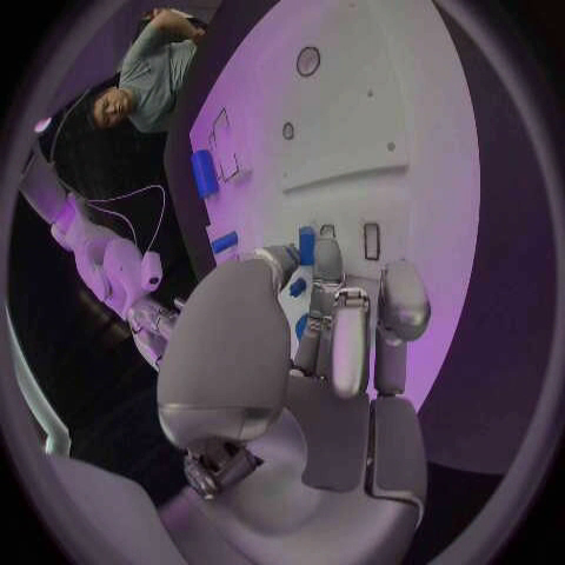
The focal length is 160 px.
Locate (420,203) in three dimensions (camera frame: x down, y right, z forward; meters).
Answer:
(-0.044, 0.093, 0.081)

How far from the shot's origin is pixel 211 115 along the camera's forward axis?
16.5 centimetres

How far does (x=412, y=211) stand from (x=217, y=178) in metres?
0.246

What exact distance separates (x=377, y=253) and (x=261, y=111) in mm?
153

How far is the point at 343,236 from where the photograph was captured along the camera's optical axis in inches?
4.94

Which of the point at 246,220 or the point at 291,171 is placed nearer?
the point at 291,171

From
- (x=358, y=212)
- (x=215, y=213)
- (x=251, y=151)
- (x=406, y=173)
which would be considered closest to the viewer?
(x=406, y=173)

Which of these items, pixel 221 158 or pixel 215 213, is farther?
pixel 215 213

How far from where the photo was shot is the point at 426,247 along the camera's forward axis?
8.8cm

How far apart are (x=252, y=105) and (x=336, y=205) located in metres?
0.124

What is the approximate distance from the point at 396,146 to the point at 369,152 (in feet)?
0.063

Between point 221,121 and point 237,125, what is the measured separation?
0.032 metres

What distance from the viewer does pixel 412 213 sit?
0.286 ft

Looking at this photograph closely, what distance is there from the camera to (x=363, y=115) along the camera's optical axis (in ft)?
0.254

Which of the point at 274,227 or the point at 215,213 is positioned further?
the point at 215,213

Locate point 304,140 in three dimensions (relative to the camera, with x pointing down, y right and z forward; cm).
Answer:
(-9.4, 1.5, 11.2)

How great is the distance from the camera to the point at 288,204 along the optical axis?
0.502 feet

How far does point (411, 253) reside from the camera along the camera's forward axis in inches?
3.83

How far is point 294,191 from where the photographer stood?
144 millimetres

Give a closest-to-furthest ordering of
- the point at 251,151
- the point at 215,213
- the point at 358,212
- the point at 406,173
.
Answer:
the point at 406,173, the point at 358,212, the point at 251,151, the point at 215,213

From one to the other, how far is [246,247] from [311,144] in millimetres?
150

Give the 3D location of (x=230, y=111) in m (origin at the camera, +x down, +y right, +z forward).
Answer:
(-0.162, -0.065, 0.140)

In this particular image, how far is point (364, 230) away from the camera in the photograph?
11.2cm
